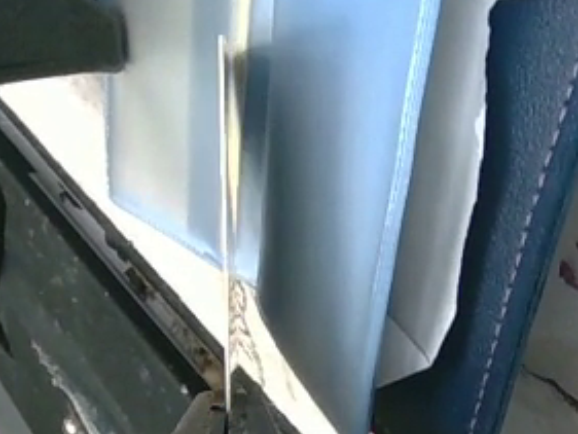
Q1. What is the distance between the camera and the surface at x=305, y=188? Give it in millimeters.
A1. Approximately 149 millimeters.

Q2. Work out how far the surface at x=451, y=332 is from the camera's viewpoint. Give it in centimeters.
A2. Its depth is about 12.9 centimeters.

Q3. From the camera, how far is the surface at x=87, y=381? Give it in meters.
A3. That's 0.315 meters.

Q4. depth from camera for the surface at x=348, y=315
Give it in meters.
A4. Roughly 0.133 meters.

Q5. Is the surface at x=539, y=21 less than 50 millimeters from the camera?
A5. no

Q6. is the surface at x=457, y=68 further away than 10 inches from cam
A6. no

